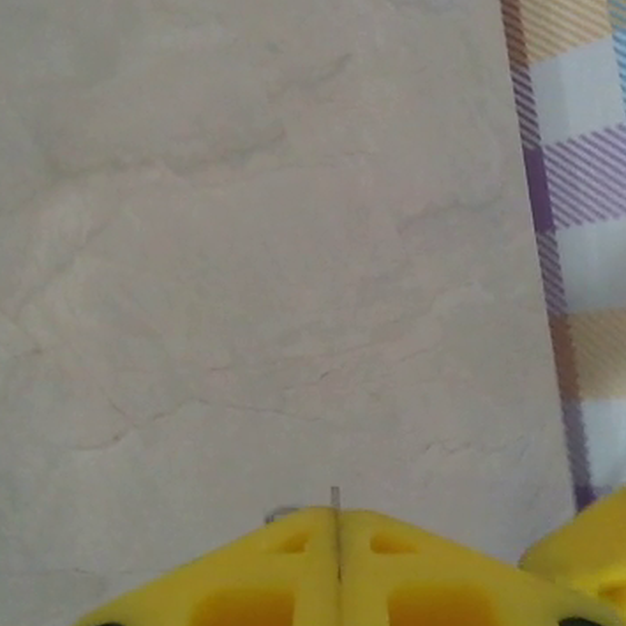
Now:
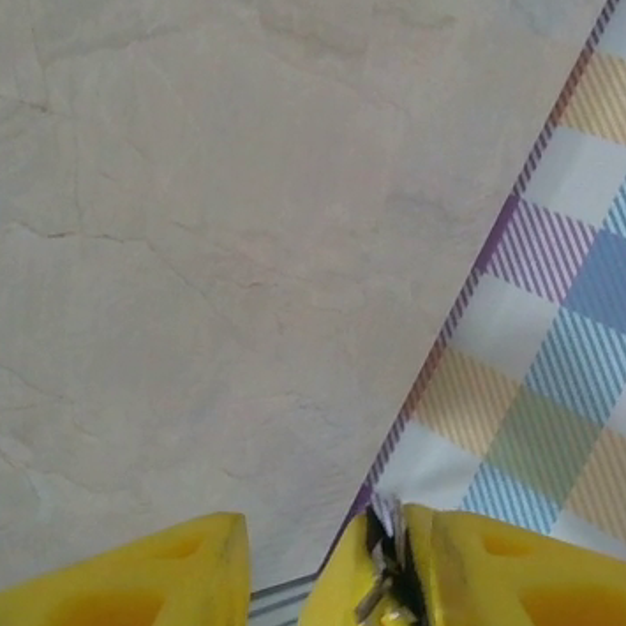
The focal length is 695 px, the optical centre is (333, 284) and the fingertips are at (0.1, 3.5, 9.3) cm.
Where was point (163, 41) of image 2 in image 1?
[100, 240]
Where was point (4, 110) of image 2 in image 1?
[6, 371]
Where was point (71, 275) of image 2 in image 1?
[147, 464]
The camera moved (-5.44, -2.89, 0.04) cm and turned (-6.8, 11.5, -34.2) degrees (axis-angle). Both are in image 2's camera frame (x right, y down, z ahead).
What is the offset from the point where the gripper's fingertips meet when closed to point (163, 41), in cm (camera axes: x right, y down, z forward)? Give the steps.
Same point in image 1: (100, 240)
Lens distortion: small
Without the rotation = (100, 240) rotated by (6.8, -11.5, 34.2) degrees = (32, -29)
Parallax in x = 32 - 163 = -131 px
Pixels from centre = 32 - 333 = -301 px
Depth = (focal length × move right - pixels from centre × move ahead) / parallax = (695 × (-5.44) - (-301) × 0.04) / (-131) = (-3780.8 - (-12.04)) / (-131) = -3768.76 / (-131) = 28.8 cm
Right of the camera = (x - centre x) × depth / focal length = (163 - 333) × 28.8 / 695 = -7.0 cm
Down from the camera = (y - centre y) × depth / focal length = (41 - 284) × 28.8 / 695 = -10.1 cm
From the fingertips = (right, down, depth) - fingertips = (-7.0, -10.1, 28.8) - (0.1, 3.5, 9.3) = (-7.1, -13.6, 19.5) cm
Between the fingers? no
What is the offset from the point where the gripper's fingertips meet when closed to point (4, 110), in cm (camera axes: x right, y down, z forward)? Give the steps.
Same point in image 1: (6, 371)
Lens distortion: small
Without the rotation = (6, 371) rotated by (6.8, -11.5, 34.2) degrees = (-147, 28)
Parallax in x = -147 - 4 = -151 px
Pixels from centre = -147 - 333 = -480 px
Depth = (focal length × move right - pixels from centre × move ahead) / parallax = (695 × (-5.44) - (-480) × 0.04) / (-151) = (-3780.8 - (-19.2)) / (-151) = -3761.6 / (-151) = 24.9 cm
Right of the camera = (x - centre x) × depth / focal length = (4 - 333) × 24.9 / 695 = -11.8 cm
Down from the camera = (y - centre y) × depth / focal length = (110 - 284) × 24.9 / 695 = -6.2 cm
From the fingertips = (right, down, depth) - fingertips = (-11.8, -6.2, 24.9) - (0.1, 3.5, 9.3) = (-11.9, -9.7, 15.6) cm
Between the fingers? no
